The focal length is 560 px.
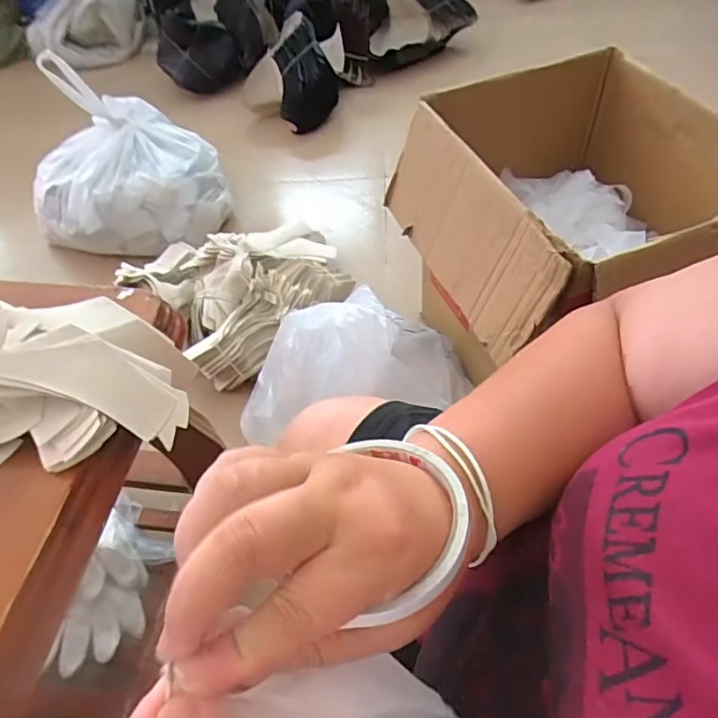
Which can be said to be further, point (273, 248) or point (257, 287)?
point (273, 248)

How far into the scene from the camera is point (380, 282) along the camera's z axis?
1177 millimetres

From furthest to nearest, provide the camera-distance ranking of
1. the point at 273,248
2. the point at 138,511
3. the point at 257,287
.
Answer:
1. the point at 273,248
2. the point at 257,287
3. the point at 138,511

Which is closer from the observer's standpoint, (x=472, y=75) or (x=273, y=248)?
(x=273, y=248)

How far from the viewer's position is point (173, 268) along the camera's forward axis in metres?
1.142

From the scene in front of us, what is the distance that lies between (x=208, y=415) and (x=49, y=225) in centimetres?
56.0

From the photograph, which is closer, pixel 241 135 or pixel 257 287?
pixel 257 287

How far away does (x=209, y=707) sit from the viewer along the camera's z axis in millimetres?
180

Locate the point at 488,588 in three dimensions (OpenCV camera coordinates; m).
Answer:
(0.063, 0.111, 0.264)

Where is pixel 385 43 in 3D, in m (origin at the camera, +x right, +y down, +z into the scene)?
(0.076, -0.869, 1.576)

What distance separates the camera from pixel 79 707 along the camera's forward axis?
2.202ft

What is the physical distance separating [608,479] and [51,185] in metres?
1.258

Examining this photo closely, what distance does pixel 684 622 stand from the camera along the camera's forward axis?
6.80 inches

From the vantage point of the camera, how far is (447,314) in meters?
0.994

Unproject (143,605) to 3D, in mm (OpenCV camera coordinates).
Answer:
(-275, 316, 723)

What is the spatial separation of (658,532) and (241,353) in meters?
0.845

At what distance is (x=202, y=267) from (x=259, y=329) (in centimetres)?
20.0

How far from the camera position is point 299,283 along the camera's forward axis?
1.038m

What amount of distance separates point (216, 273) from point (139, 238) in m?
0.250

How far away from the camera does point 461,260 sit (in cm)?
72.9

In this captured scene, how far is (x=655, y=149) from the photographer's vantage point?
0.837 m

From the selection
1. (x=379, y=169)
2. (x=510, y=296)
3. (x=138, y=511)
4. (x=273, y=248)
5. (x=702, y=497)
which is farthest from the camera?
(x=379, y=169)

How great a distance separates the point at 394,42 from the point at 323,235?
73.3cm
